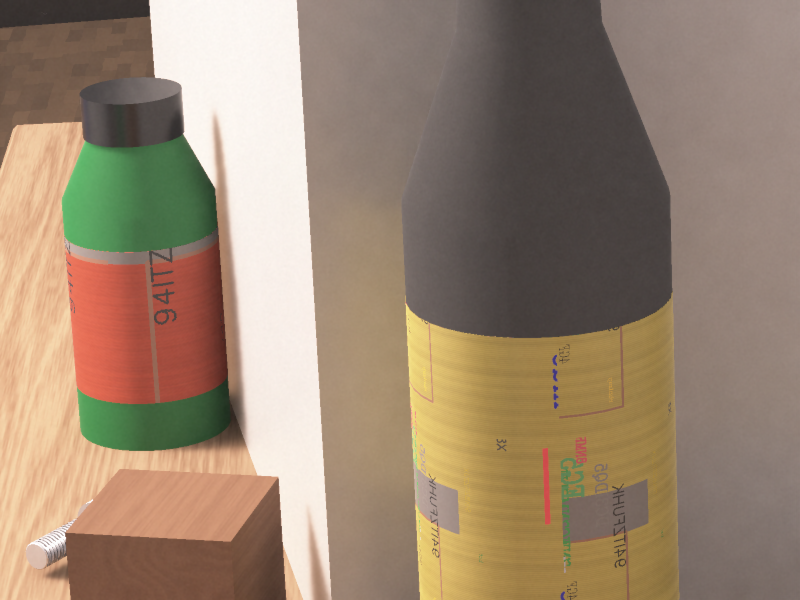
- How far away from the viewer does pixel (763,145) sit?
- about 80.0 cm
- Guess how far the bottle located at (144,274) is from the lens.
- about 96.9 cm
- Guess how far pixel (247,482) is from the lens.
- about 84.4 cm
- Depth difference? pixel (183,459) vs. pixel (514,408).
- about 25.2 cm
